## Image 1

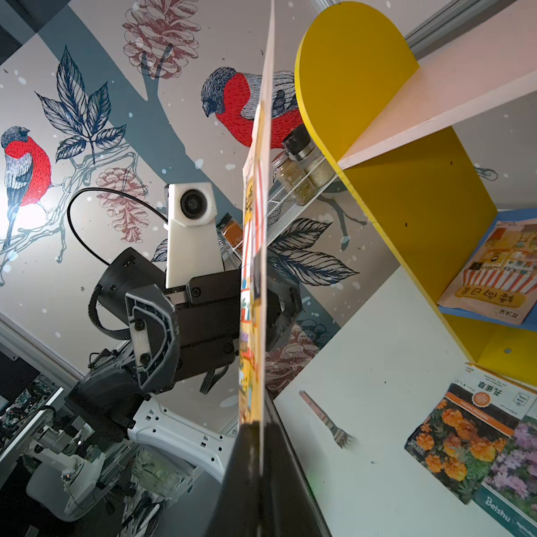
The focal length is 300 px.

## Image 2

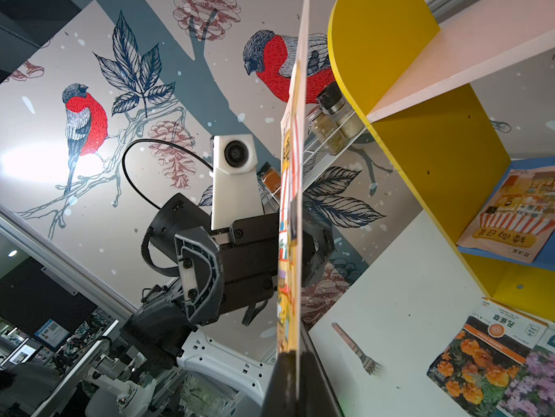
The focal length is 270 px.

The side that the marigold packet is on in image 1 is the right.
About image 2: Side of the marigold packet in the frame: right.
